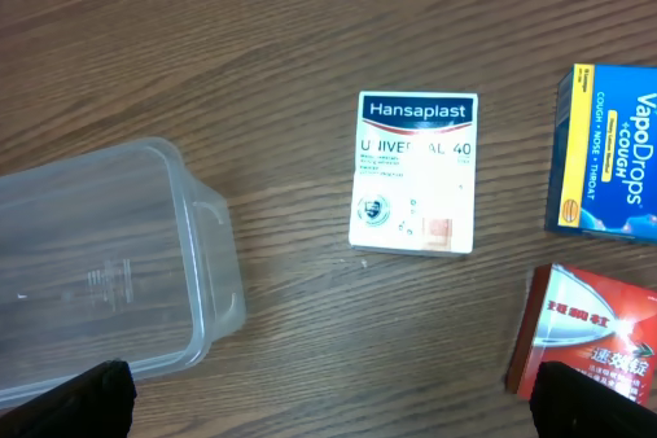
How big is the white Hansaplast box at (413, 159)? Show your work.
True span ≈ 10.9 cm
Opposite edges: (410, 253), (416, 93)
Span in pixels = √((416 − 410)² + (253 − 93)²) = 160 px
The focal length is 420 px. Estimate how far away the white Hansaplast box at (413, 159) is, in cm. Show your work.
Depth = focal length × true span / span in pixels = 420 × 10.9 / 160 = 28.6 cm
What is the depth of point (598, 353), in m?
0.252
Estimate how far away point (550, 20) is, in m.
0.313
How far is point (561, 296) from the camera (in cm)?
25.9
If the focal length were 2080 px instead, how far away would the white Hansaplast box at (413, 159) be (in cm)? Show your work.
Depth = focal length × true span / span in pixels = 2080 × 10.9 / 160 = 141.7 cm
